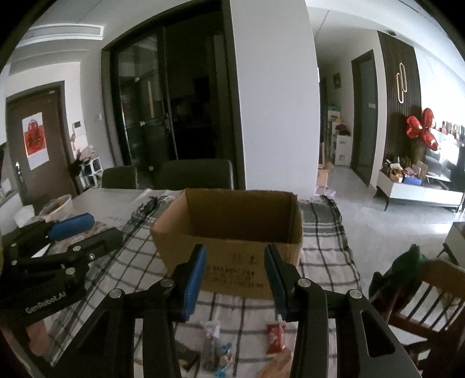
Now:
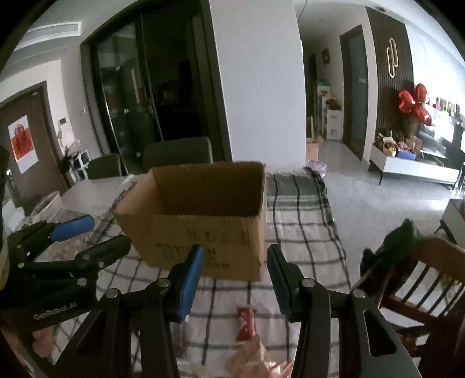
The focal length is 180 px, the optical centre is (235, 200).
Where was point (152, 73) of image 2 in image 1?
[171, 88]
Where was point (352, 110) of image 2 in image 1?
[360, 136]
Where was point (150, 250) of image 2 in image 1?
hidden
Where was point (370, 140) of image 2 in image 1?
[377, 167]
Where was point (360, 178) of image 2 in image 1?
[366, 204]
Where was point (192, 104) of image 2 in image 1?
[208, 123]
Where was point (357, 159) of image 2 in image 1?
[364, 185]
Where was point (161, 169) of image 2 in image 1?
[194, 191]
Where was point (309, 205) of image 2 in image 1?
[326, 231]
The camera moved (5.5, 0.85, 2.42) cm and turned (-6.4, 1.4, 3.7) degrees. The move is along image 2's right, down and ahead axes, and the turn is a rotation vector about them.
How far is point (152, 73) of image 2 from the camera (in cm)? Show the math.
Same point in image 1: (171, 88)
Lens distortion: too large to triangulate
Depth by eye: about 118.9 cm
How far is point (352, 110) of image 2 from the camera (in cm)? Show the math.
Same point in image 1: (360, 136)
Lens distortion: too large to triangulate
Depth by eye: about 234.2 cm
